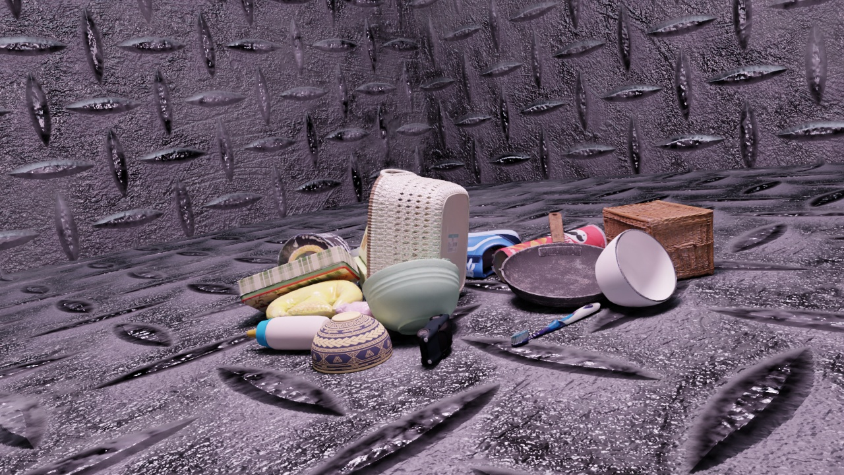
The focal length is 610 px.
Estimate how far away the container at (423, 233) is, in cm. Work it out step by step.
Opposite edges: (459, 185), (460, 287)
Physical span parallel to the image plane ≈ 18.1 cm
Span in pixels = √((460 − 459)² + (287 − 185)²) = 102 px
Depth = focal length × physical span / span in pixels = 610 × 18.1 / 102 = 108.2 cm
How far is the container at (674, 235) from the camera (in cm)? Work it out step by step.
Opposite edges: (606, 238), (713, 238)
Physical span parallel to the image plane ≈ 19.0 cm
Span in pixels = 713 − 606 = 107 px
Depth = focal length × physical span / span in pixels = 610 × 19.0 / 107 = 108.3 cm
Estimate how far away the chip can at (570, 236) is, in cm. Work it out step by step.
Opposite edges: (492, 267), (603, 230)
Physical span parallel to the image plane ≈ 22.9 cm
Span in pixels = √((603 − 492)² + (267 − 230)²) = 117 px
Depth = focal length × physical span / span in pixels = 610 × 22.9 / 117 = 119.4 cm
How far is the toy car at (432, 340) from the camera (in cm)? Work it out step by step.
Opposite edges: (434, 316), (434, 365)
Physical span parallel to the image plane ≈ 6.6 cm
Span in pixels = 365 − 316 = 49 px
Depth = focal length × physical span / span in pixels = 610 × 6.6 / 49 = 82.2 cm
